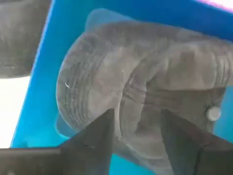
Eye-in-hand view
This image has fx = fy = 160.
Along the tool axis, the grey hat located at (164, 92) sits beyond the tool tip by 0.045 meters.
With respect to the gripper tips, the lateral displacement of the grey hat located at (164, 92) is 0.029 meters right.
